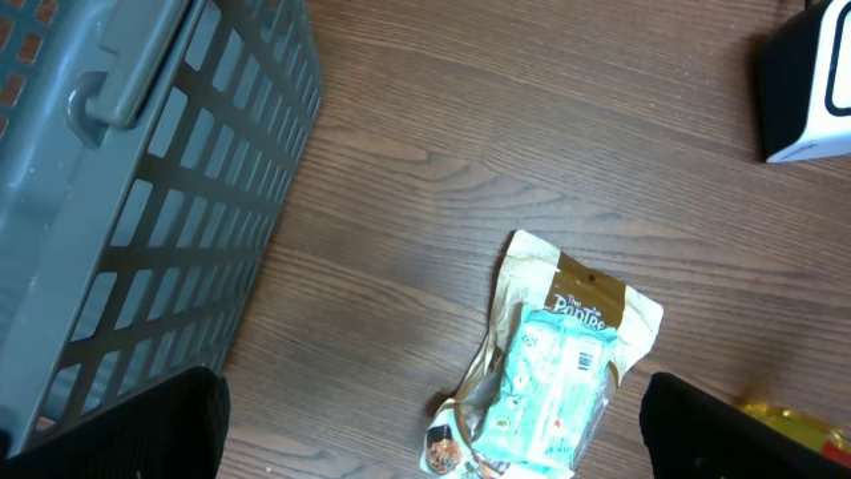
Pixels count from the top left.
- tcp to the grey slatted basket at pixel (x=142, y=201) along the approach axis, how far
In cm, please. Just the number.
= 8.8
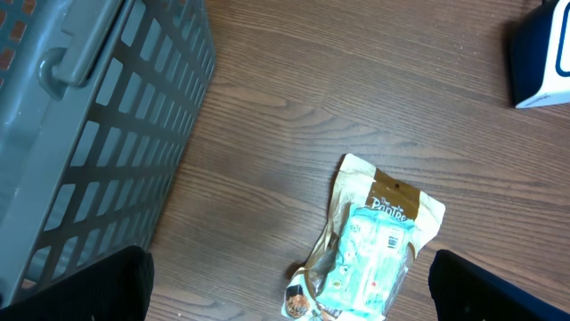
- tcp to the white barcode scanner along the approach axis, how far
In cm, please. Just the number.
= 29.7
